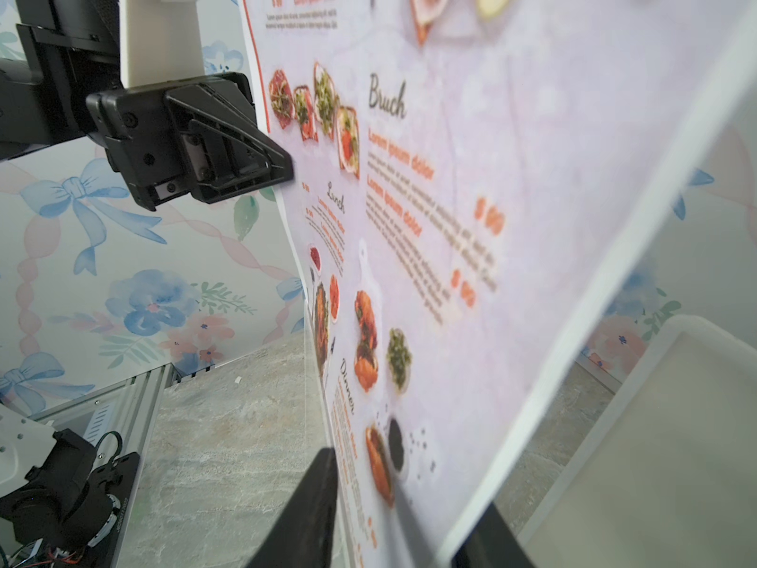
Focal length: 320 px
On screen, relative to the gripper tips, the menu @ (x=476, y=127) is higher.
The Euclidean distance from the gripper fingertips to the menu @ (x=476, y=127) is 3 inches.
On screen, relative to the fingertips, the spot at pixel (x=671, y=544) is lower.
